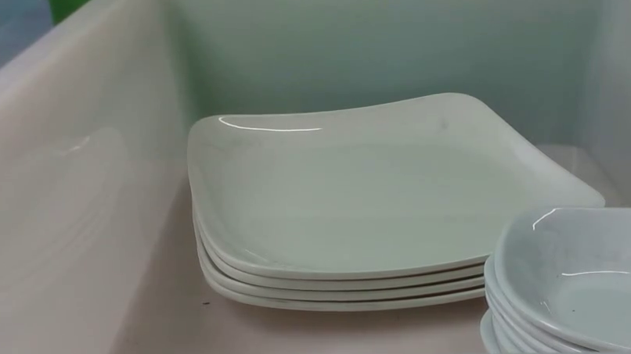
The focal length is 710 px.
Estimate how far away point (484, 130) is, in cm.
52.9
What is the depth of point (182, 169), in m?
0.54
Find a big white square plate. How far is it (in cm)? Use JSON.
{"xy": [375, 191], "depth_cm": 48.2}
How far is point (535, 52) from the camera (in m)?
0.57
